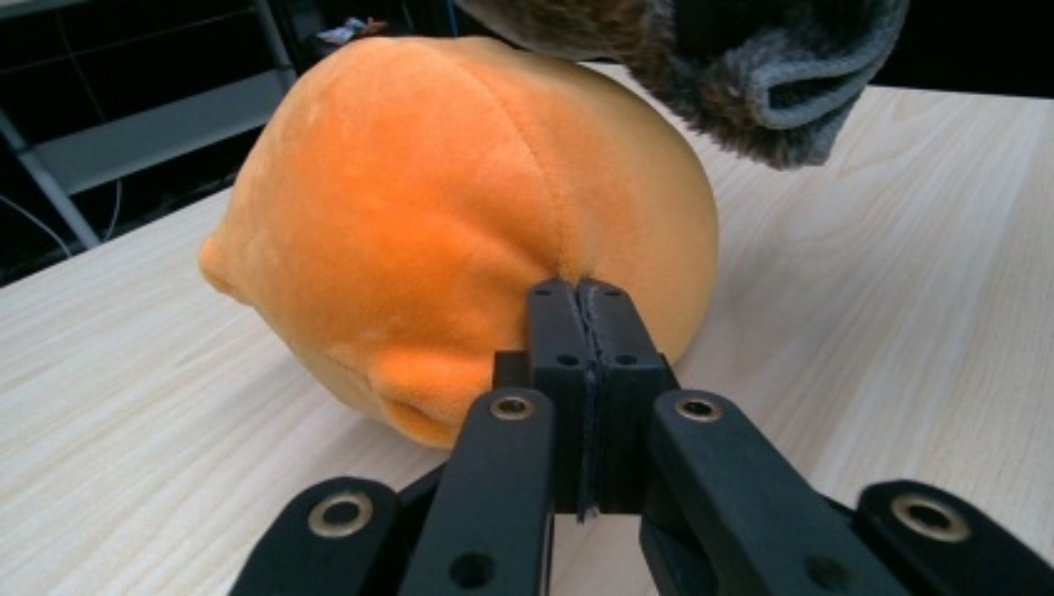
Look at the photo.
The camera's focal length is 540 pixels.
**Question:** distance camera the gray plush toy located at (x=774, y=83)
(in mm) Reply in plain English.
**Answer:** Close to 125 mm.

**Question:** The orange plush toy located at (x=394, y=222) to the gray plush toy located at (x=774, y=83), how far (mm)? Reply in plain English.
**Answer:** About 93 mm.

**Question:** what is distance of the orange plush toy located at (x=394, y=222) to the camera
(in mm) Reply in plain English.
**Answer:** The depth is 110 mm.

